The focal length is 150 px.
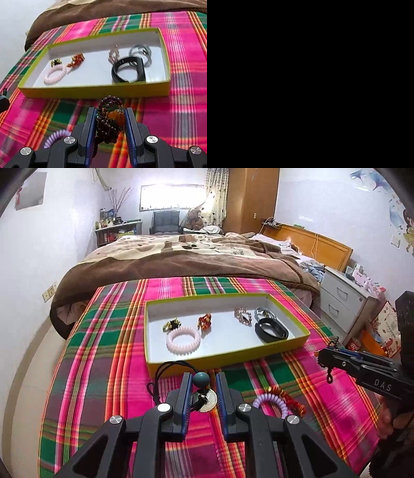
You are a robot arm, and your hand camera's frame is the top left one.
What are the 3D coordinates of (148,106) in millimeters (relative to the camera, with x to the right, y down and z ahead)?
(63, 31, 193)

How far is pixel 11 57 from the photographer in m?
1.390

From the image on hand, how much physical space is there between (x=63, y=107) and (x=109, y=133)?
14.9 cm

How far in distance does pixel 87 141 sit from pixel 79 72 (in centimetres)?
21.6

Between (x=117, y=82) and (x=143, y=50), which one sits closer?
(x=117, y=82)

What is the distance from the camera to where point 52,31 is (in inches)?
20.43

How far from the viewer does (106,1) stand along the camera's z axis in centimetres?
77.1

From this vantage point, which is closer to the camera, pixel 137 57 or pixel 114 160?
pixel 114 160

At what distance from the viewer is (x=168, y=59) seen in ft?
0.644

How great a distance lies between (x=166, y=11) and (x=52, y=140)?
70.8 cm

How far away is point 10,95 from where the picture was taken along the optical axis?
310 mm

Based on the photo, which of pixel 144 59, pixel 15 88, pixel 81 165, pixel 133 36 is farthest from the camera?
pixel 15 88

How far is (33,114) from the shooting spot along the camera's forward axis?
0.807 feet

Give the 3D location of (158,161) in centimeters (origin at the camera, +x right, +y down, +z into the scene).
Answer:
(2.7, 3.9, 6.1)

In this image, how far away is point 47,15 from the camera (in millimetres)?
848

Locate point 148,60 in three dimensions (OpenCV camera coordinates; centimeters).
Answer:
(8.2, -4.1, 25.2)

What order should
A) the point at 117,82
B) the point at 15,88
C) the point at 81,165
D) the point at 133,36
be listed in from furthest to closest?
the point at 15,88 → the point at 133,36 → the point at 117,82 → the point at 81,165

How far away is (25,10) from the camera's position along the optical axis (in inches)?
57.38

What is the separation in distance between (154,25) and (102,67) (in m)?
0.189

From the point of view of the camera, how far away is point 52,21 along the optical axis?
823 millimetres

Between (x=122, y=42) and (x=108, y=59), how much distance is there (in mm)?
54

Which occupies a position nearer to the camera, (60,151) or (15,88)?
(60,151)

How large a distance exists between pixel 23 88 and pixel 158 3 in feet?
2.330
